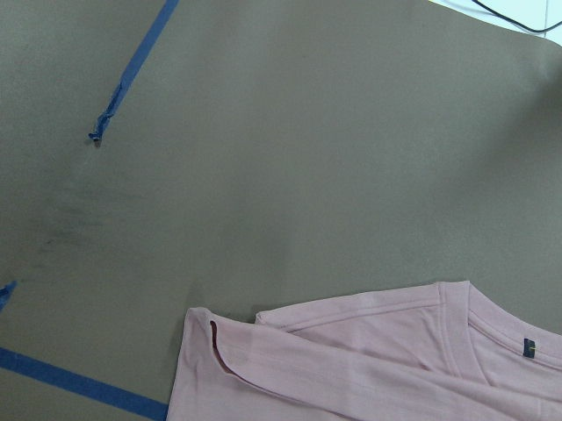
What is the depth value of the spot at pixel x=154, y=244? Answer in cm. Digits only.
27.4
What's the z-distance of the spot at pixel x=70, y=267 from the camera? Answer in cm. Digits only.
26.2
From the viewpoint of this shot, is the spot at pixel x=536, y=269 under 20 centimetres away? Yes or no?
no
How far is the spot at pixel x=132, y=119 from where the picture was taken? Answer in cm. Digits only.
30.4
Estimate the distance from the camera to the spot at pixel x=12, y=143. Answer in cm. Digits only.
28.5
depth from camera for the spot at pixel x=481, y=156
Answer in cm. Digits only.
33.9
Camera-to-spot at pixel x=133, y=51 range? Answer in cm. Digits only.
32.5
Measure the spot at pixel x=481, y=156 to the spot at pixel x=154, y=244, straight line. Answer in cm. Digits only.
26.8
